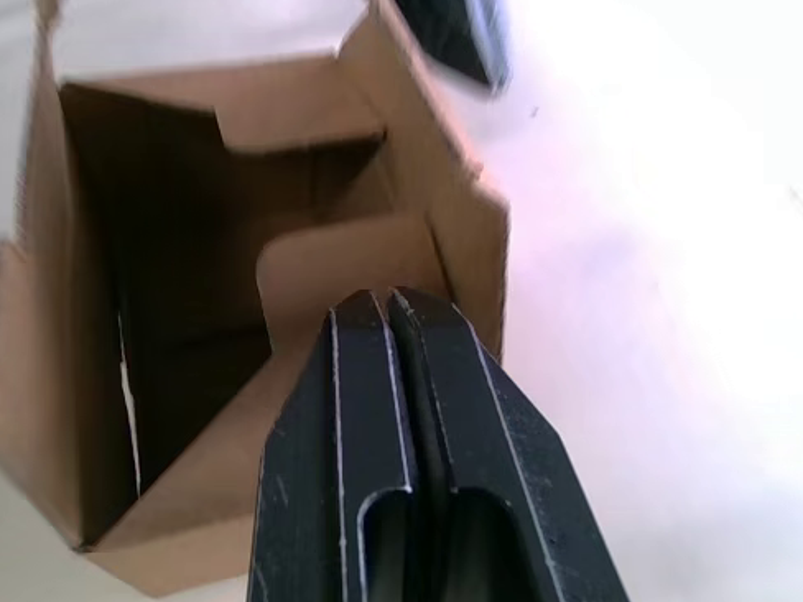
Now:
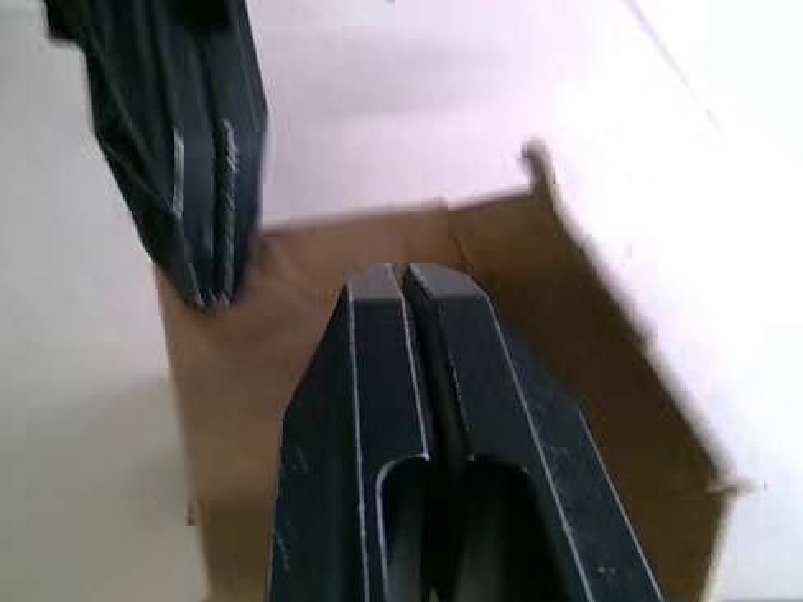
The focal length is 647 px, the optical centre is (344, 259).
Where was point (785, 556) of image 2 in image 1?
[681, 323]
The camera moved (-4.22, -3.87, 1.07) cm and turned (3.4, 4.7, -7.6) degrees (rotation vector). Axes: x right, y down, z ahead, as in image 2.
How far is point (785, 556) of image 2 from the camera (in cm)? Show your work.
Same point in image 1: (681, 323)
Lens distortion: too large to triangulate
Depth ≈ 16.4 cm
